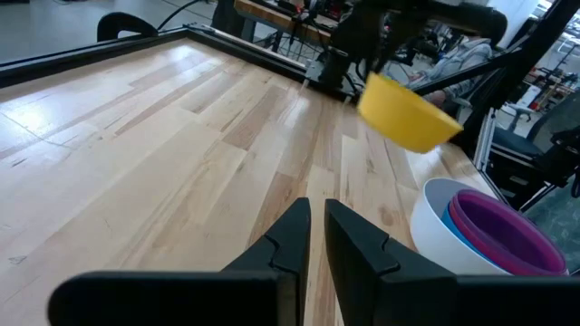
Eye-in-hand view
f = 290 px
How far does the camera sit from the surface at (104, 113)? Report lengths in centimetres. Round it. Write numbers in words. Thirty-four centimetres
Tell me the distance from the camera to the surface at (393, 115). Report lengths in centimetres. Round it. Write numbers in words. Thirty-one centimetres
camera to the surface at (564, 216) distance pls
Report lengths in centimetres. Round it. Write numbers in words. Two hundred eighty-seven centimetres
